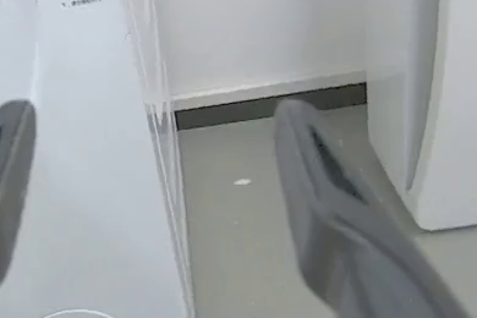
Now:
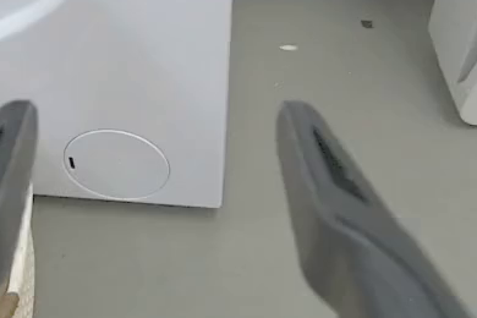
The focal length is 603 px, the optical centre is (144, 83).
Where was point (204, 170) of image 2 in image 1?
out of view
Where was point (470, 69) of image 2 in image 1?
[413, 172]
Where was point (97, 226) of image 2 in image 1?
out of view
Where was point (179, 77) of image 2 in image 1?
[125, 243]
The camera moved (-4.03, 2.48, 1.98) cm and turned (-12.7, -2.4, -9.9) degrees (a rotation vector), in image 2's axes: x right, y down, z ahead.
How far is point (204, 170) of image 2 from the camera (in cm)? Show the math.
In image 1: out of view, so can't triangulate
Depth by eye ≈ 62.7 cm
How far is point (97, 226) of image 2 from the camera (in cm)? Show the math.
In image 1: out of view, so can't triangulate
Depth by eye ≈ 69.0 cm
